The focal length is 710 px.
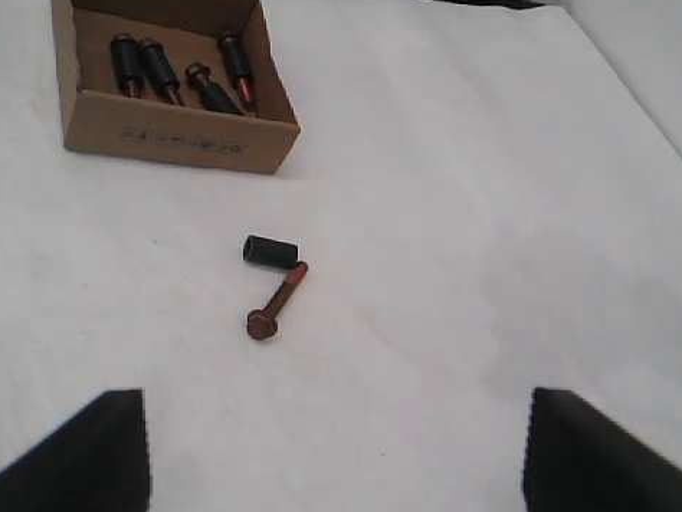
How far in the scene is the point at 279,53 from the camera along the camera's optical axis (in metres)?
0.602

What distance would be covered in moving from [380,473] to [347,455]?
0.023 meters

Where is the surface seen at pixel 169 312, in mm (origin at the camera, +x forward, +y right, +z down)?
(415, -101, 33)

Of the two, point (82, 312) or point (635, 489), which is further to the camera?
point (82, 312)

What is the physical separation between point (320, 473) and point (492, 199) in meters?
0.316

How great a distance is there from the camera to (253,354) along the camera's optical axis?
425mm

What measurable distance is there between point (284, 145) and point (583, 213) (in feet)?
1.074

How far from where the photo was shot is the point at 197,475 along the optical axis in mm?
369

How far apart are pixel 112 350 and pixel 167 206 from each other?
0.110 m

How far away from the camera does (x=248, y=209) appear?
488 mm

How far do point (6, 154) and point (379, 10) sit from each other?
16.31 inches

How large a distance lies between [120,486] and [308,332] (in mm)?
349

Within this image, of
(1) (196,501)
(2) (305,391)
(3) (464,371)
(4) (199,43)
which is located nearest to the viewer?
(1) (196,501)

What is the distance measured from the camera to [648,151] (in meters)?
0.802

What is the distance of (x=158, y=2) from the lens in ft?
1.751

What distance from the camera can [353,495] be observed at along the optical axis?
40.4cm

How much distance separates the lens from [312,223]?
1.668 ft

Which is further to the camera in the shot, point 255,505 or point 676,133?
point 676,133

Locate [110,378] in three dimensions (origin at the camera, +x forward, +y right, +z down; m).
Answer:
(0.377, -0.122, 0.065)

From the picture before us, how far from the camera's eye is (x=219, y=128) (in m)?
0.459

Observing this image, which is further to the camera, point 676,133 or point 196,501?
point 676,133

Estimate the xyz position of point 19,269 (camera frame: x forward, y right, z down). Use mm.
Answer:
(388, -175, 7)

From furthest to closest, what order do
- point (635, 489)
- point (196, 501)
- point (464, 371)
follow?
point (464, 371) → point (196, 501) → point (635, 489)
